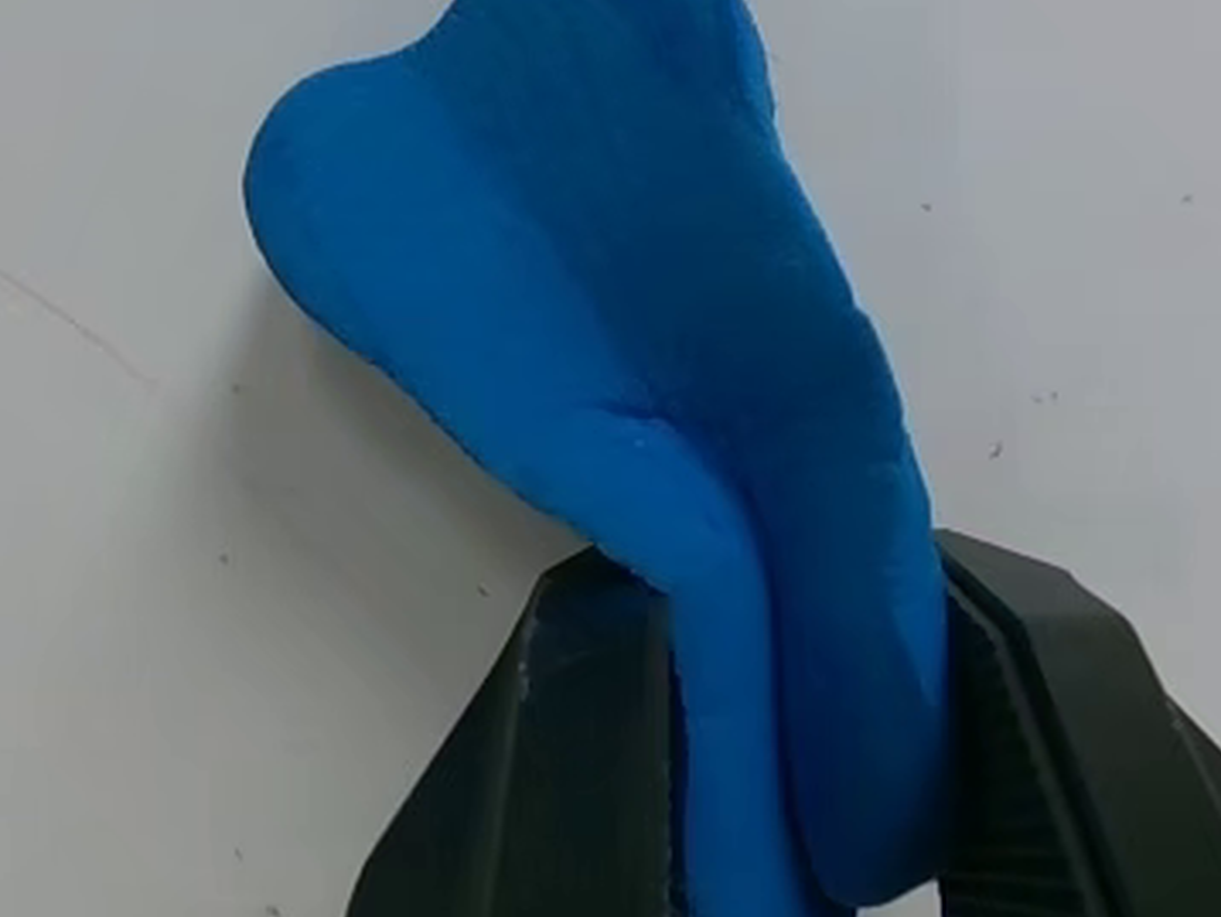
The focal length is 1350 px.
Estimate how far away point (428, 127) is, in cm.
9.8
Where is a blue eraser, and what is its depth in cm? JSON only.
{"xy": [537, 209], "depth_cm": 9.4}
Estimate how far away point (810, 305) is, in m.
0.09
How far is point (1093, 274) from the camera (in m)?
0.11
